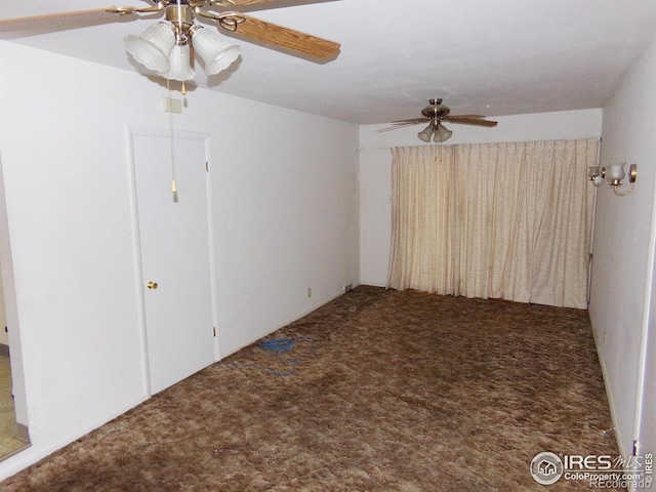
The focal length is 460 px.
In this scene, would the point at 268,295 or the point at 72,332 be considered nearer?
the point at 72,332

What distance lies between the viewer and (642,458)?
2314 millimetres

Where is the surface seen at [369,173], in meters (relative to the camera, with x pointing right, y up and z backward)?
(0.61, 1.07, -6.85)

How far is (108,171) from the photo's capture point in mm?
3127

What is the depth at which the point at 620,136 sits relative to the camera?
3.73m

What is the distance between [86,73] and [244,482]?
8.74 ft

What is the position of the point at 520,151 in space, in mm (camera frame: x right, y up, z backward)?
(2395, 1182, -5793)

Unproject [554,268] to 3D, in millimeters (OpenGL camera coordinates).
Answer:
(2817, -275, -5793)

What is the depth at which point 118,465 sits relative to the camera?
9.04 ft

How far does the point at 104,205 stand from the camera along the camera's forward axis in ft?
10.2

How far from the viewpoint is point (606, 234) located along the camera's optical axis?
431 cm

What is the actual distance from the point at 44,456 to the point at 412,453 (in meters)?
2.25

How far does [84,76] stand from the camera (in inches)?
116

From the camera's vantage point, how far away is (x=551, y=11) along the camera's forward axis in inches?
84.2

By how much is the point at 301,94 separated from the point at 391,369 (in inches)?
101

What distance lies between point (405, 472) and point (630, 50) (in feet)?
9.30

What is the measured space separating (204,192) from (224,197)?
27 centimetres

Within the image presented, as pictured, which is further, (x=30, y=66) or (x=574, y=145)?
(x=574, y=145)

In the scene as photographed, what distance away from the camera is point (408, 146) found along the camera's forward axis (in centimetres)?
650

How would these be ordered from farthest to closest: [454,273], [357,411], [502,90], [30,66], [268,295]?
[454,273] > [268,295] > [502,90] > [357,411] > [30,66]

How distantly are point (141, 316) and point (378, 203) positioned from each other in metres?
4.19

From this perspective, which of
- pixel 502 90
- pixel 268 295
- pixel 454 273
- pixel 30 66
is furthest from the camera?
pixel 454 273

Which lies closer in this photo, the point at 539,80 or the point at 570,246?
the point at 539,80
